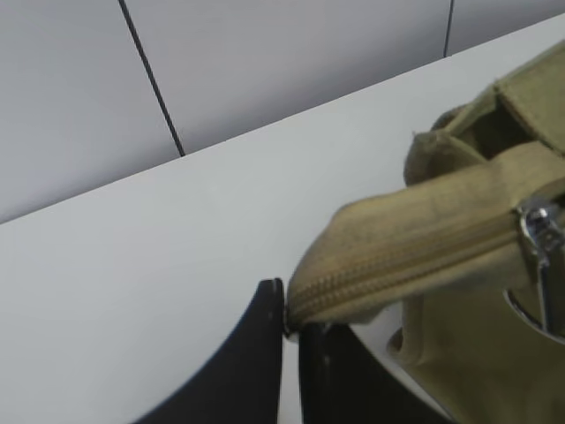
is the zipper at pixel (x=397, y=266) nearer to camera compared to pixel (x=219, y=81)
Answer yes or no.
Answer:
yes
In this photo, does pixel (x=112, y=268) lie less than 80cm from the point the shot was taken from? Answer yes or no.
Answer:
yes
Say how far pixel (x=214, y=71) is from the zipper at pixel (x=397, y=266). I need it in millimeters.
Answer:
around 414mm
